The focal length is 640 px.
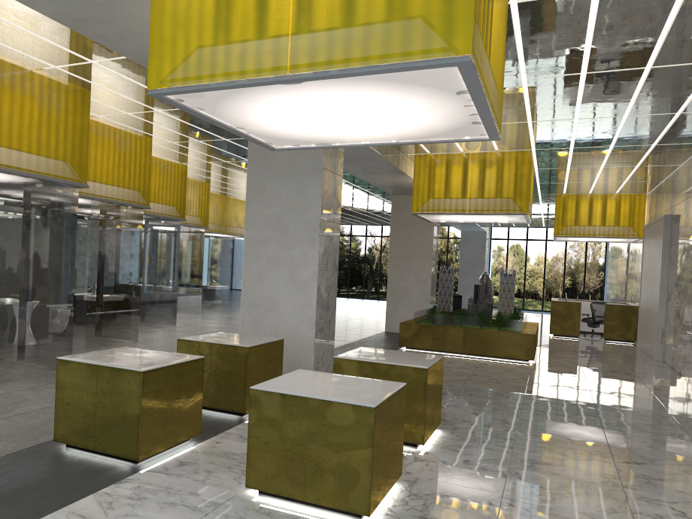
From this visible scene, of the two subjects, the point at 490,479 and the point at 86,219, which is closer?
the point at 490,479

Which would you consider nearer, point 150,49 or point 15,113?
point 150,49

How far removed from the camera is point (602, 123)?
16.2m

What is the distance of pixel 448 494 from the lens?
297 inches

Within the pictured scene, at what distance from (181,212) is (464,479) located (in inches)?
657

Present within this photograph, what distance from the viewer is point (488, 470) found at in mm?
8662

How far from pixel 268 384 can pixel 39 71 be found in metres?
8.12

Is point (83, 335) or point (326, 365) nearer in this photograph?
point (326, 365)

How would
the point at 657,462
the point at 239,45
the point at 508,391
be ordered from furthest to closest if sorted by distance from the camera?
1. the point at 508,391
2. the point at 657,462
3. the point at 239,45

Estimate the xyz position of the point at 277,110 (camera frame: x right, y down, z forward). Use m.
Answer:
(-0.74, -1.66, 7.20)

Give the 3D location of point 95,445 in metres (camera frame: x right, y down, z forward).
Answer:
(-2.93, 2.22, 7.14)

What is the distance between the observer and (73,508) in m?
5.67

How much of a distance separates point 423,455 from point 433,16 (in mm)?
5701

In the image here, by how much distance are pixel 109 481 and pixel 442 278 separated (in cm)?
1728

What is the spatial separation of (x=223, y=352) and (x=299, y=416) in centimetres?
378

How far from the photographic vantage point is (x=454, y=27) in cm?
559

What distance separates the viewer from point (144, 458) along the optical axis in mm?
7073

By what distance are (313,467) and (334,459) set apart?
0.77ft

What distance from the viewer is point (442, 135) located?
8.65 metres

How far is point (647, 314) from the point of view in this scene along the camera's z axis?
25589 mm

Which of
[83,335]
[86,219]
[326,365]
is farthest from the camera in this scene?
[86,219]

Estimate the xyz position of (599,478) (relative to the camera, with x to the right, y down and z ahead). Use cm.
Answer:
(300, 270, 891)

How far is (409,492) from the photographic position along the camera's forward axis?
7436mm
